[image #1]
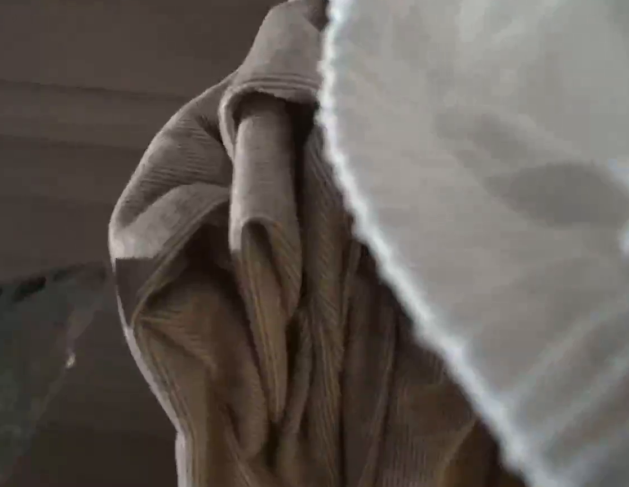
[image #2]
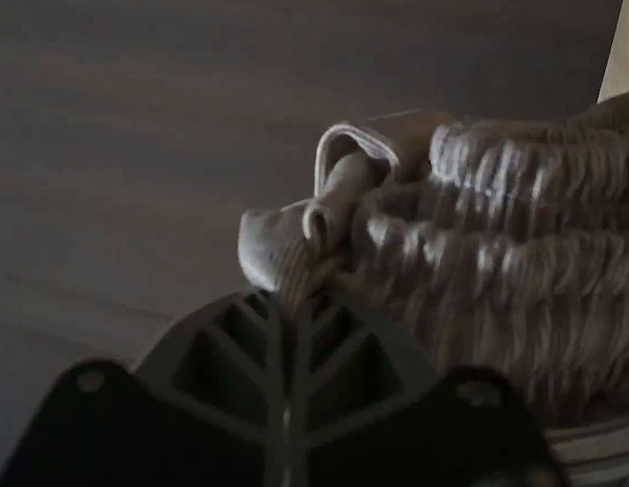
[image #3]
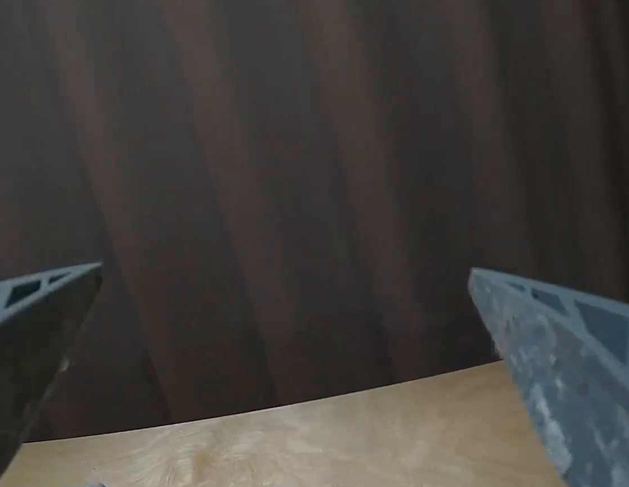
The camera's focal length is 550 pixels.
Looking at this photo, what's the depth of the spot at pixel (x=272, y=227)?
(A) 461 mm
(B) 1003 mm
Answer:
(B)
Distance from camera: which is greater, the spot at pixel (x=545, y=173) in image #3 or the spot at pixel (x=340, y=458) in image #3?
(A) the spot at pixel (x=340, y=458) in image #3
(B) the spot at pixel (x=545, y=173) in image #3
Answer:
(B)
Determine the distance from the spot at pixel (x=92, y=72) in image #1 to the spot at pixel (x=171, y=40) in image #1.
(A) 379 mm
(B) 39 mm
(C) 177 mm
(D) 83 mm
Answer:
(C)
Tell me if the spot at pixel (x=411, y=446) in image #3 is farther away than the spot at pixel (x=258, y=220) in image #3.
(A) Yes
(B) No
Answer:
(B)
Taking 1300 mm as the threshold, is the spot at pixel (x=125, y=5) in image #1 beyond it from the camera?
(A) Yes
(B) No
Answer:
(B)
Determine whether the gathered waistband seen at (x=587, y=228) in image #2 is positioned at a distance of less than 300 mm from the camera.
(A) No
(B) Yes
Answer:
(B)
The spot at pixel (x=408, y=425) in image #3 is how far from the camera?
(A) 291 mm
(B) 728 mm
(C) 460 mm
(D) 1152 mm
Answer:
(C)
